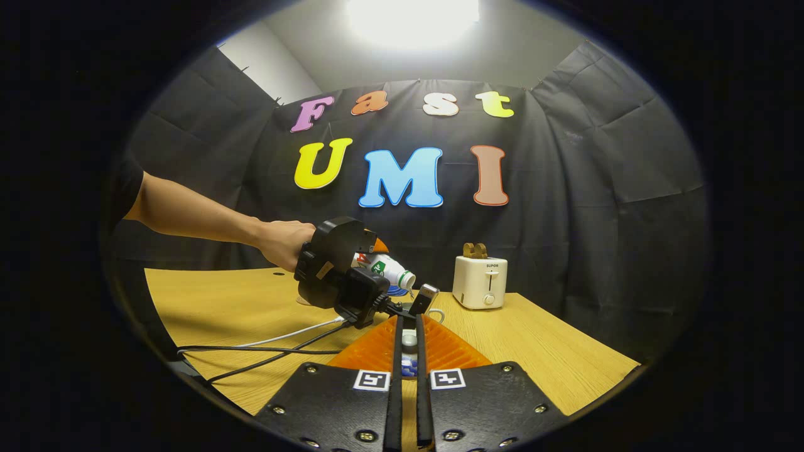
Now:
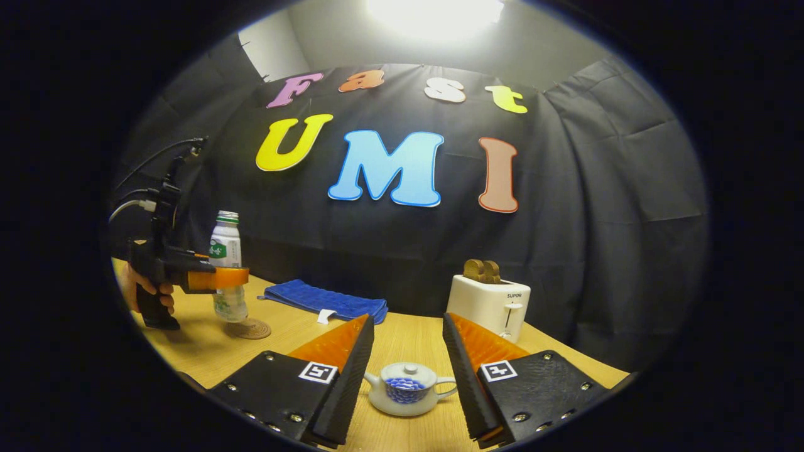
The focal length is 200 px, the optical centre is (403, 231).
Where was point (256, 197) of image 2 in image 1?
[300, 209]
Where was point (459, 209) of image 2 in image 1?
[459, 206]
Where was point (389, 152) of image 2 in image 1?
[401, 167]
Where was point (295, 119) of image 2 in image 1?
[321, 143]
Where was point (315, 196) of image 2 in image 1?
[349, 206]
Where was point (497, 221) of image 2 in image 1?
[492, 213]
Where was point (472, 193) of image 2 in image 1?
[468, 192]
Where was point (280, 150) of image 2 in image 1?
[314, 171]
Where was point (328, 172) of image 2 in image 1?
[356, 186]
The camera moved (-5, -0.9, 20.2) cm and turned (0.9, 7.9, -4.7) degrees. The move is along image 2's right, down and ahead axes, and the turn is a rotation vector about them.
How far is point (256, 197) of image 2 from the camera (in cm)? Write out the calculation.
Same point in image 1: (300, 209)
Lens distortion: too large to triangulate
Depth by eye ≈ 58.3 cm
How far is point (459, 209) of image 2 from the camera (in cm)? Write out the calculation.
Same point in image 1: (459, 206)
Lens distortion: small
Without the rotation = (459, 206) rotated by (-0.9, -7.9, 4.7) degrees = (432, 213)
Shift in x = 432 - 459 = -27 px
Pixels from centre = 432 - 403 = 29 px
Depth = (focal length × move right - pixels from centre × move ahead) / shift = (200 × (-5) - 29 × 20.2) / (-27) = (-1000 - 585.8) / (-27) = -1585.8 / (-27) = 58.7 cm
